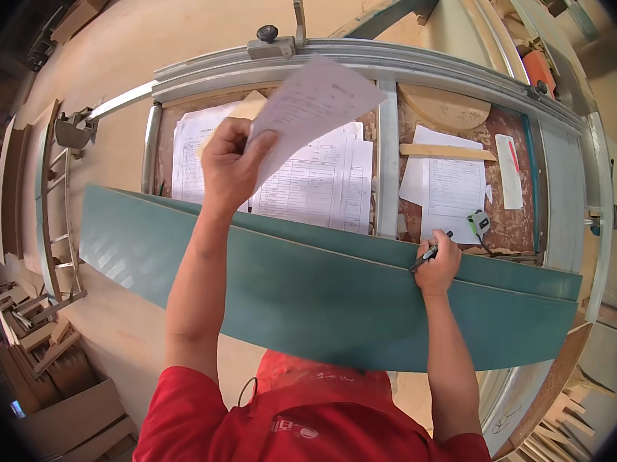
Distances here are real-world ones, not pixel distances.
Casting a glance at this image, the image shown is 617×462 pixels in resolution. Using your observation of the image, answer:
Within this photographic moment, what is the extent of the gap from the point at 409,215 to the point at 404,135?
0.209m

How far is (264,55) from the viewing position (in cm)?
43.3

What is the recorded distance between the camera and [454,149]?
1.715 feet

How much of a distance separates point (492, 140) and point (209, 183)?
764 millimetres

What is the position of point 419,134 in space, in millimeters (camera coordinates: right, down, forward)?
(287, -250, 532)

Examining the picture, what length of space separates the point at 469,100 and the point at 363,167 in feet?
1.320

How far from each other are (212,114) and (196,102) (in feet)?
0.242

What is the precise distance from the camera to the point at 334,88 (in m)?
0.275

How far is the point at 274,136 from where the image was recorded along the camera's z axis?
0.290 meters

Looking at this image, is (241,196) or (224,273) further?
(224,273)

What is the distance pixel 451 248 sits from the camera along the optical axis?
44.0cm

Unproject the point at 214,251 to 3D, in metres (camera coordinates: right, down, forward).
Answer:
(-0.135, 0.029, 0.322)

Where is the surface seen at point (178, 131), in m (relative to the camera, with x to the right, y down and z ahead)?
(-0.371, -0.281, 0.559)

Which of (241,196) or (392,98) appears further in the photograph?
(392,98)

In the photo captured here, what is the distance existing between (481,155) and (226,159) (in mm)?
660

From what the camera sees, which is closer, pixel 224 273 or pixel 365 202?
pixel 224 273

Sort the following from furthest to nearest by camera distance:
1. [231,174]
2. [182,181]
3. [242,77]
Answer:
[182,181] → [242,77] → [231,174]

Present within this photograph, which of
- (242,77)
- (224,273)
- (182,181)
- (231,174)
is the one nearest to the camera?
(231,174)

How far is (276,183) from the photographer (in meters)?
0.560

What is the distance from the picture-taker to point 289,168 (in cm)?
55.5

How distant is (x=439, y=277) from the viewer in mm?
431

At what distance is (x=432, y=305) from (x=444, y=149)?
39.5 cm

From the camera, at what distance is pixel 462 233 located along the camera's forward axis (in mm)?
546
